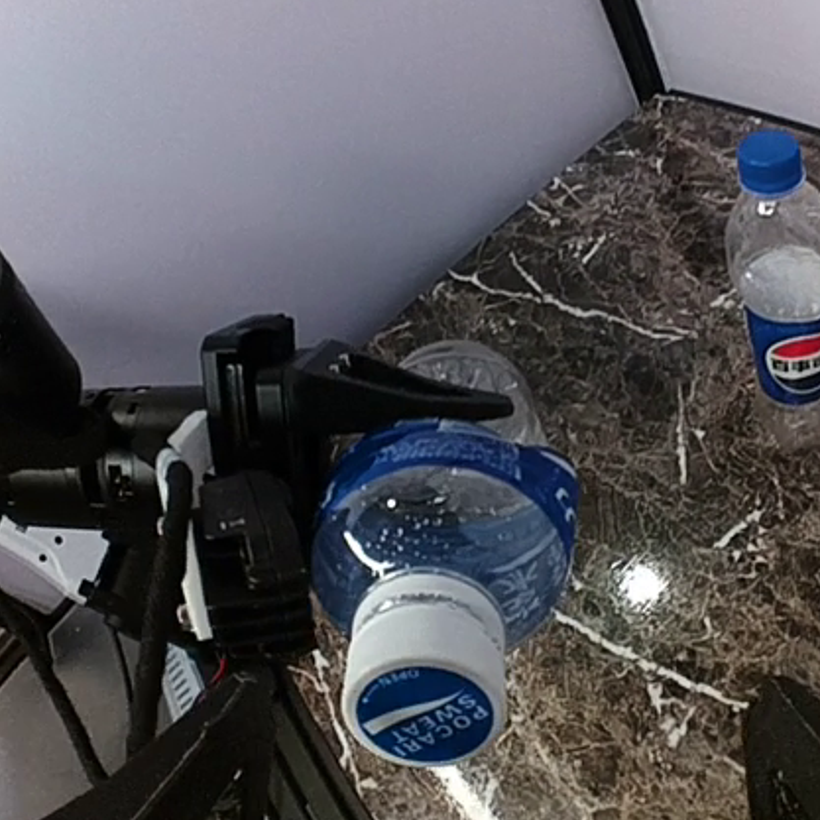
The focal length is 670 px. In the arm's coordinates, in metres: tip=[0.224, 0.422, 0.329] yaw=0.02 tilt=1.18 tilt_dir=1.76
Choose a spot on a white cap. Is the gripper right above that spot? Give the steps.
White cap: pixel (423, 679)
Where the gripper would land: (727, 799)
Gap right in the image ≈ -0.019 m
Gap up in the image ≈ 0.008 m
Image right, in the arm's axes = (cos(yaw), sin(yaw)) = (cos(0.02), sin(0.02)) = (1.000, 0.020)
Image up, in the arm's axes = (-sin(yaw), cos(yaw)) = (-0.020, 1.000)
Move = gap right · image right + gap up · image up = -0.019 · (1.000, 0.020) + 0.008 · (-0.020, 1.000) = (-0.019, 0.008) m
Target = tip + move = (0.224, 0.422) + (-0.019, 0.008) = (0.205, 0.430) m
Length of the move = √((-0.019)² + 0.008²) = 0.021 m
Lined up (within 0.02 m)? 0.021 ≥ 0.02, so no
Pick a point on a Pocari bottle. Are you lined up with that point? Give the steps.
Pocari bottle: pixel (445, 522)
Where the gripper would land: (727, 799)
Gap right in the image ≈ -0.029 m
Gap up in the image ≈ 0.053 m
Image right, in the arm's axes = (cos(yaw), sin(yaw)) = (cos(0.02), sin(0.02)) = (1.000, 0.020)
Image up, in the arm's axes = (-sin(yaw), cos(yaw)) = (-0.020, 1.000)
Move = gap right · image right + gap up · image up = -0.029 · (1.000, 0.020) + 0.053 · (-0.020, 1.000) = (-0.030, 0.052) m
Target = tip + move = (0.224, 0.422) + (-0.030, 0.052) = (0.194, 0.474) m
Length of the move = √((-0.030)² + 0.052²) = 0.060 m
Lined up (within 0.02 m)? 0.060 ≥ 0.02, so no
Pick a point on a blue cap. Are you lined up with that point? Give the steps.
Blue cap: pixel (769, 158)
Where the gripper would land: (727, 799)
Gap right in the image ≈ 0.091 m
Gap up in the image ≈ 0.230 m
Image right, in the arm's axes = (cos(yaw), sin(yaw)) = (cos(0.02), sin(0.02)) = (1.000, 0.020)
Image up, in the arm's axes = (-sin(yaw), cos(yaw)) = (-0.020, 1.000)
Move = gap right · image right + gap up · image up = 0.091 · (1.000, 0.020) + 0.230 · (-0.020, 1.000) = (0.086, 0.232) m
Target = tip + move = (0.224, 0.422) + (0.086, 0.232) = (0.310, 0.654) m
Length of the move = √(0.086² + 0.232²) = 0.247 m
Lined up (within 0.02 m)? 0.247 ≥ 0.02, so no
